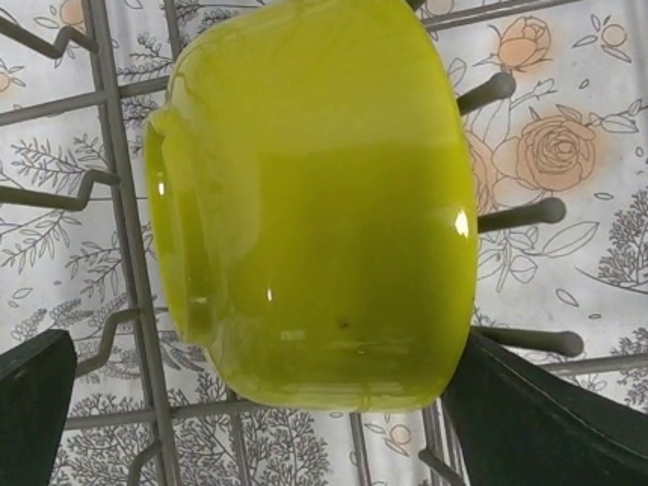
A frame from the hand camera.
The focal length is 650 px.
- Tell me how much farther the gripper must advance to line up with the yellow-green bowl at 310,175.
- 0.7 cm
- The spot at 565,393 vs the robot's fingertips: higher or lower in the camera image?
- lower
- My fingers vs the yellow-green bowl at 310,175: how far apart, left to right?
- right: 0.9 cm
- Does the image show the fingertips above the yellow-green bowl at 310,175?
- no
